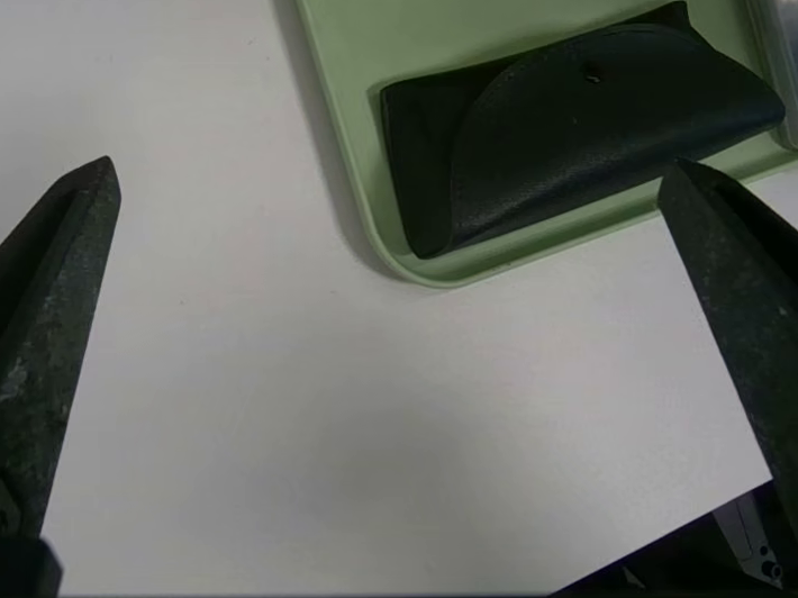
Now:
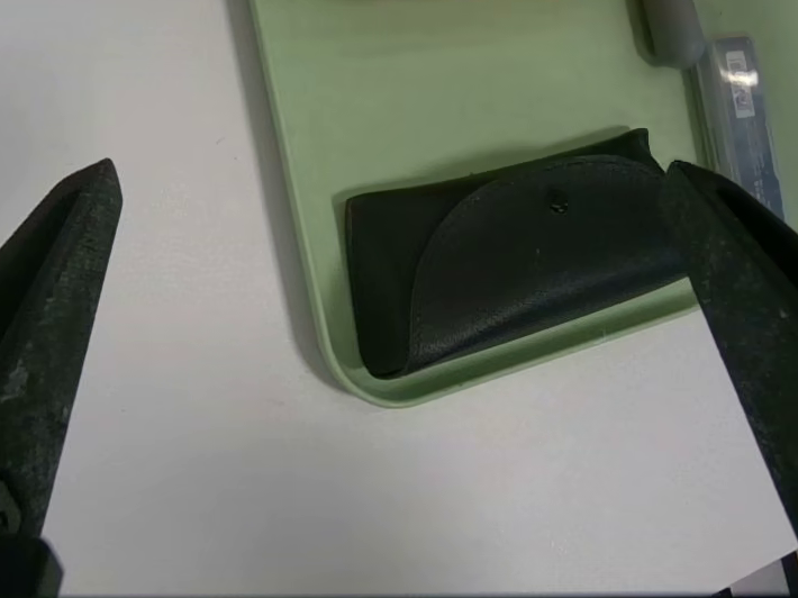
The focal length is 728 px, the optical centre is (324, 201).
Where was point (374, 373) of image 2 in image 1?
[420, 254]
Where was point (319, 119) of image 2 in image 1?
[347, 15]
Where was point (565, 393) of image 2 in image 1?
[620, 272]
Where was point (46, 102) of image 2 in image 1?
[82, 17]
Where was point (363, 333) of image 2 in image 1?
[407, 217]
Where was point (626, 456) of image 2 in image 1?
[688, 333]
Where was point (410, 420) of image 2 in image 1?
[463, 301]
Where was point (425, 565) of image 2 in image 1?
[489, 444]
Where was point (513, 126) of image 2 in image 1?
[543, 8]
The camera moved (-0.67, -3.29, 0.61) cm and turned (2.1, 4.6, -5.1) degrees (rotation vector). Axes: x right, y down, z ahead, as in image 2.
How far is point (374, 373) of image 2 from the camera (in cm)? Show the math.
In image 1: (420, 254)
Lens distortion: small
Without the rotation = (420, 254) rotated by (-2.1, -4.6, 5.1) degrees = (355, 286)
Disparity in y = 286 - 373 = -87 px
Pixels from centre = 286 - 201 = 85 px
Depth = (focal length · move down - pixels from centre · move ahead) / disparity = (728 · (-3.29) - 85 · 0.61) / (-87) = (-2395.12 - 51.85) / (-87) = -2446.97 / (-87) = 28.1 cm
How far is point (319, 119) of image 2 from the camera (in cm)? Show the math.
In image 1: (347, 15)
Lens distortion: small
Without the rotation = (347, 15) rotated by (-2.1, -4.6, 5.1) degrees = (304, 43)
Disparity in y = 43 - 119 = -76 px
Pixels from centre = 43 - 201 = -158 px
Depth = (focal length · move down - pixels from centre · move ahead) / disparity = (728 · (-3.29) - (-158) · 0.61) / (-76) = (-2395.12 - (-96.38)) / (-76) = -2298.74 / (-76) = 30.2 cm
